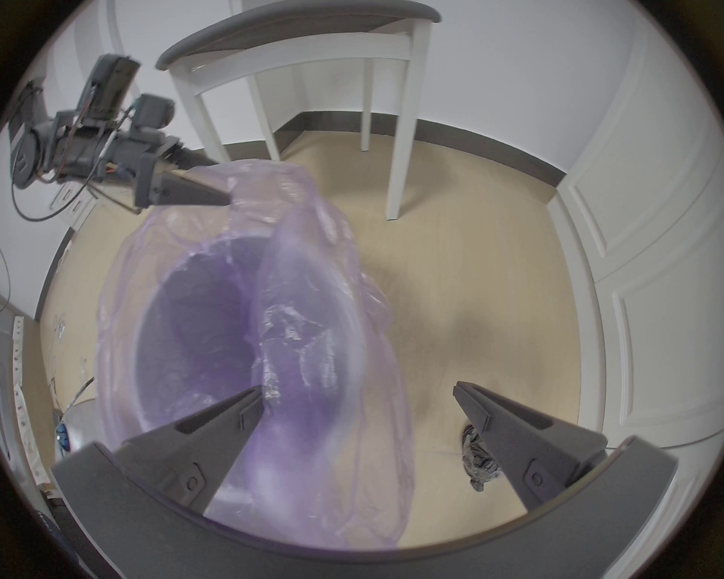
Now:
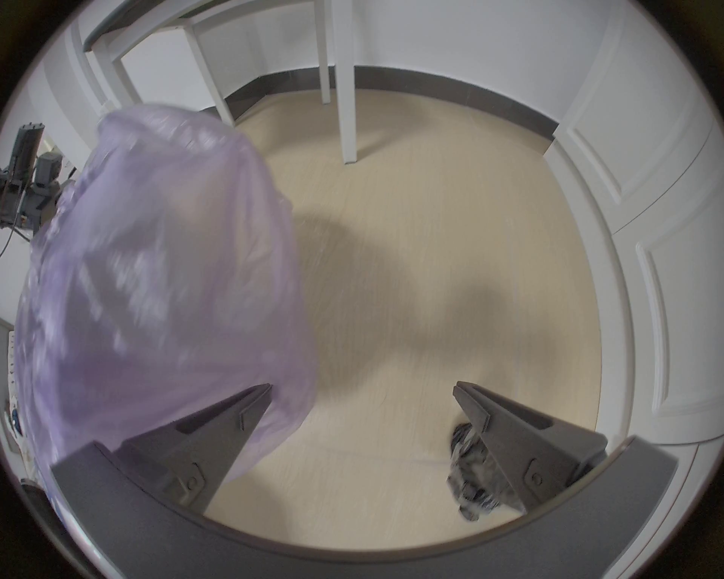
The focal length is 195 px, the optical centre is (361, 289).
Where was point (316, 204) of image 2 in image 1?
[368, 255]
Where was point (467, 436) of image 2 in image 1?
[473, 431]
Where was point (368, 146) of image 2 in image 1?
[406, 202]
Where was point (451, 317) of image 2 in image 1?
[465, 349]
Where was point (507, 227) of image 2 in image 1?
[510, 279]
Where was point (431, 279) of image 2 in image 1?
[452, 321]
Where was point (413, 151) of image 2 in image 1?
[440, 211]
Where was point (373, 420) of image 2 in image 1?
[410, 419]
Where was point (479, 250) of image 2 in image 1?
[487, 299]
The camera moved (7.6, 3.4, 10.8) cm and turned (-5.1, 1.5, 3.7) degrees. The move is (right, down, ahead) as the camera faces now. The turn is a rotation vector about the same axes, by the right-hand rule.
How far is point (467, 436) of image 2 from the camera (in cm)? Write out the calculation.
In image 1: (473, 431)
Lens distortion: too large to triangulate
Estimated depth: about 16.7 cm
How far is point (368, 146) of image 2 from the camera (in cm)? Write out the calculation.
In image 1: (406, 202)
Lens distortion: too large to triangulate
Estimated depth: about 38.2 cm
